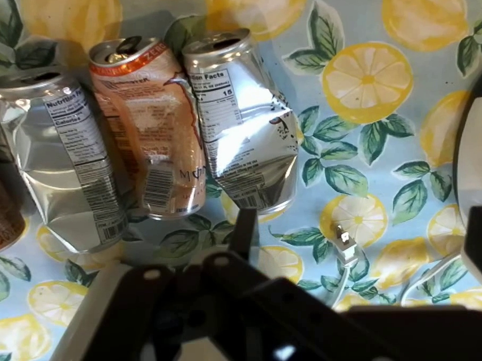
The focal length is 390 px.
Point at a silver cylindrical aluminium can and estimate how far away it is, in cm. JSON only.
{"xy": [39, 101], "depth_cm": 27.8}
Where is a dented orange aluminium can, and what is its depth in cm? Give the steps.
Position in the image: (143, 93)
Edge pixels: (123, 38), (188, 214)
Size in the image = √((188 − 123)² + (214 − 38)²) = 188 px
Physical size ≈ 14.8 cm
Depth = focal length × physical size / size in the image = 390 × 14.8 / 188 = 30.7 cm
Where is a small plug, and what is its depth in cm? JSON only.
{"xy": [344, 242], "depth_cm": 41.6}
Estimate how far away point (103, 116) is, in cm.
34.1
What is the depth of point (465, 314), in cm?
9.5
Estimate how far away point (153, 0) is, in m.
0.300
